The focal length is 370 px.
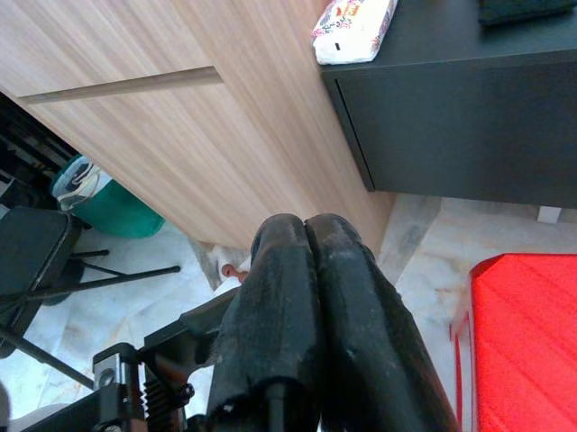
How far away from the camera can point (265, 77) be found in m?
0.49

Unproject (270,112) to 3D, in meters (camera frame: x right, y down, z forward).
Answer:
(-0.030, -0.139, 0.514)

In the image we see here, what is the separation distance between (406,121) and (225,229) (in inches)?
21.19

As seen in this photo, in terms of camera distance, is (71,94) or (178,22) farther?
(71,94)

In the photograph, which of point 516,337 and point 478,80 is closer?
point 516,337

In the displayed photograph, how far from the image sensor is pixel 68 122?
734 mm

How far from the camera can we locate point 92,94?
591 mm

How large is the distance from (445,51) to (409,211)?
23.29 inches

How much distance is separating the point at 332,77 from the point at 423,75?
14.1 cm

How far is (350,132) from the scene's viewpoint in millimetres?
683

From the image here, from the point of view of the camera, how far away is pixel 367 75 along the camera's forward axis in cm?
55.5

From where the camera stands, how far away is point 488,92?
505mm

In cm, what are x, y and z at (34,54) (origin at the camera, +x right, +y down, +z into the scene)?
(-38.3, -23.4, 54.1)

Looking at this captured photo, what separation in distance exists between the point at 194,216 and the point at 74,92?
42.1 cm

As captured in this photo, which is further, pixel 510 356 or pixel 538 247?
pixel 538 247

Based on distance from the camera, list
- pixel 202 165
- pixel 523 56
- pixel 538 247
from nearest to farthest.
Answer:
pixel 523 56, pixel 202 165, pixel 538 247

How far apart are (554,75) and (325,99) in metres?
0.32

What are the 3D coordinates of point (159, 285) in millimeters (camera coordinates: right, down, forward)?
(-444, 250, 1225)

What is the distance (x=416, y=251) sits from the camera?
0.97m

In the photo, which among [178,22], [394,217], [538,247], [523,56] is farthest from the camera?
[394,217]

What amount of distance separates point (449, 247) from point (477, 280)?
0.52m

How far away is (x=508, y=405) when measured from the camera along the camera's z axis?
0.37m

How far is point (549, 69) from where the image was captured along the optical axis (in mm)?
446
